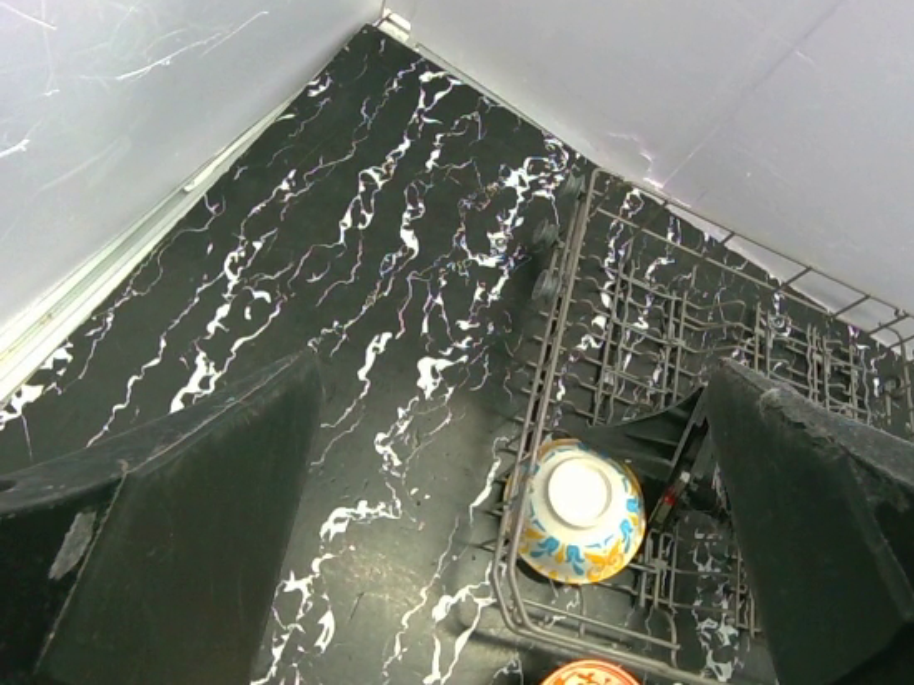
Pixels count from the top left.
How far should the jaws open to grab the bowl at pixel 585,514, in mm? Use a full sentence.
The bowl at pixel 585,514 is approximately 102 mm in width.
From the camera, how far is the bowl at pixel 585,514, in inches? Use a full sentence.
Measured from the camera, the bowl at pixel 585,514 is 20.5 in away.
